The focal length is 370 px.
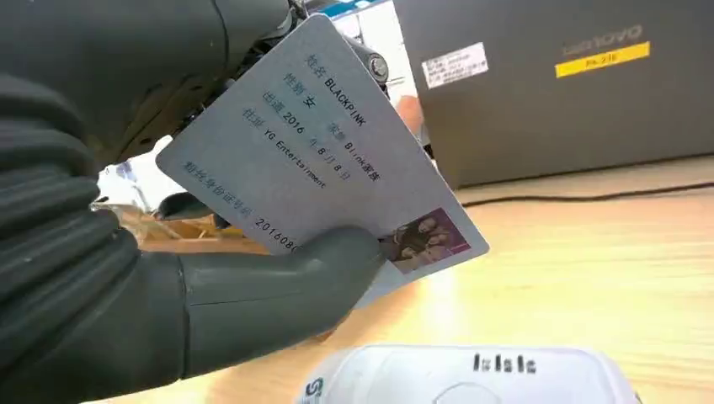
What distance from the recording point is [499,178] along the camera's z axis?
450 mm
